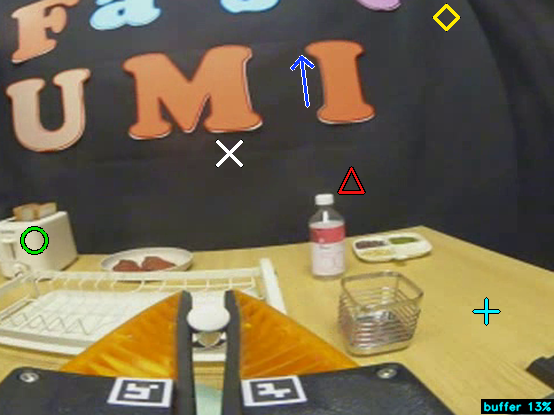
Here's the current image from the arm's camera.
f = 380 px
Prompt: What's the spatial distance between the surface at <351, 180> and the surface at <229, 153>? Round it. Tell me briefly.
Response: That's roughly 13 inches.

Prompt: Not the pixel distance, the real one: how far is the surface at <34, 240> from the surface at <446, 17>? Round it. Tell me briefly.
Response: Around 49 inches.

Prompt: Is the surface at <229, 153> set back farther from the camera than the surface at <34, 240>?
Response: yes

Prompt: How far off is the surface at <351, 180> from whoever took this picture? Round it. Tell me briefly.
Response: Approximately 37 inches.

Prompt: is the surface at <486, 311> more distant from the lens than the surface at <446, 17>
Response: no

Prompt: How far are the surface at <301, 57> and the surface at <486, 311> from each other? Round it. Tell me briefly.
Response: Estimated: 31 inches.

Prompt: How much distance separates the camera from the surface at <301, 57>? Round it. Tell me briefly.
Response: Roughly 35 inches.

